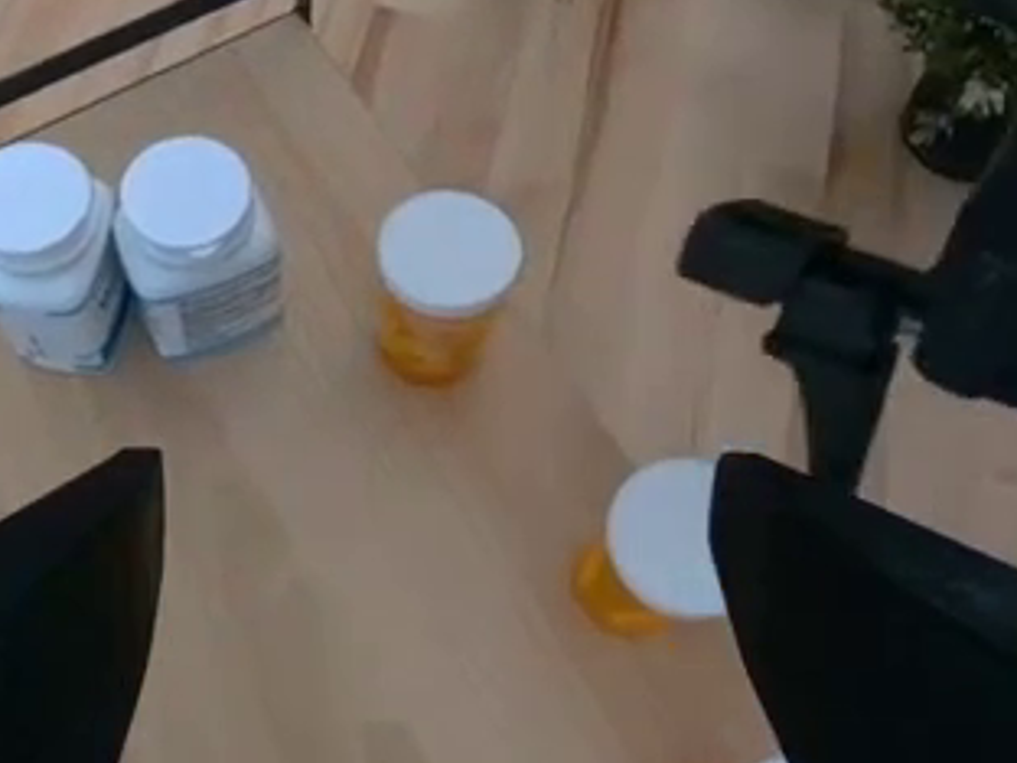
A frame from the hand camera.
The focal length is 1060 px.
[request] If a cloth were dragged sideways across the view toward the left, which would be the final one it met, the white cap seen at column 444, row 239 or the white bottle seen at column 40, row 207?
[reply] The white bottle
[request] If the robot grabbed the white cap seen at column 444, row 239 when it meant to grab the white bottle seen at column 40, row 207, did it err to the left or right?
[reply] Right
